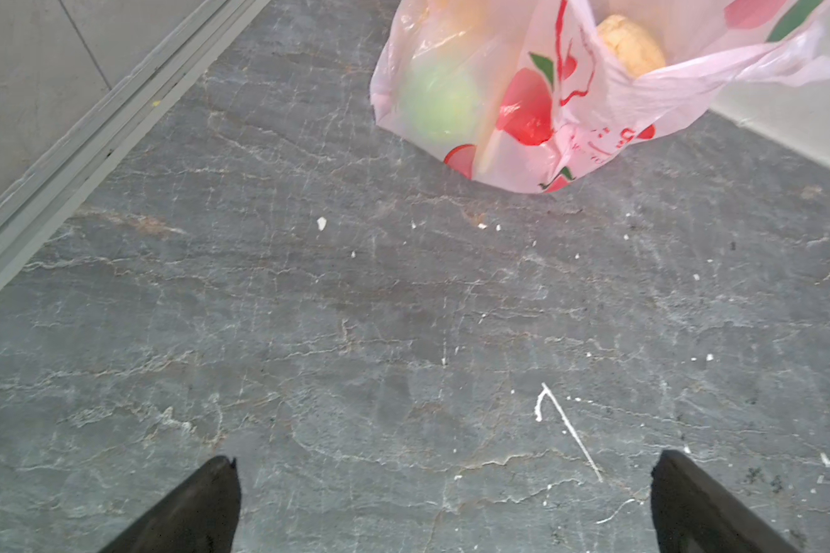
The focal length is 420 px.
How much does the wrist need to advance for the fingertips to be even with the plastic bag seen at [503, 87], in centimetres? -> 25.8 cm
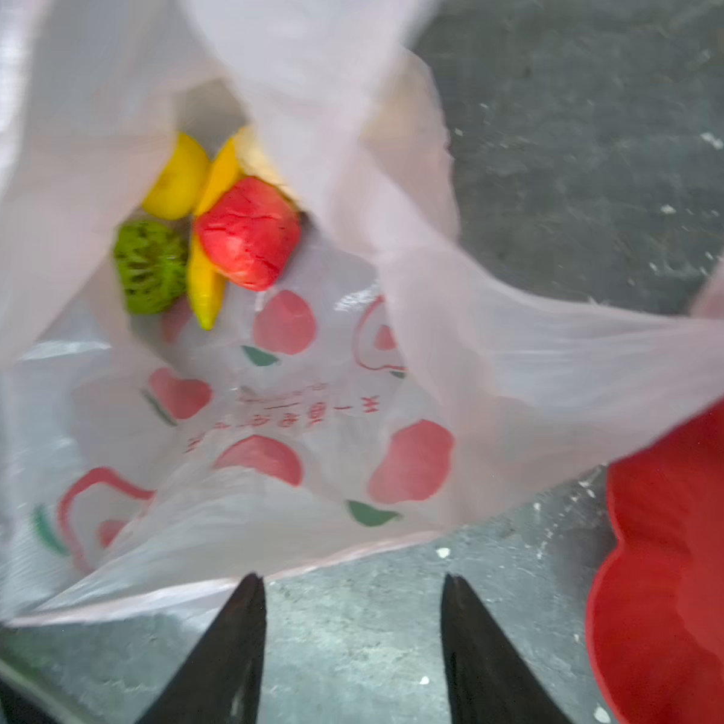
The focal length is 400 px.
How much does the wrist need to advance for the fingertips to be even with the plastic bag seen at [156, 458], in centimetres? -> 14.5 cm
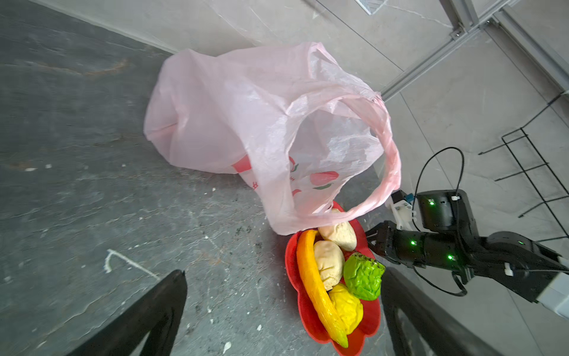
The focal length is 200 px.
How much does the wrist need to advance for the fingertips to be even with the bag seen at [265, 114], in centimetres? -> 13.7 cm
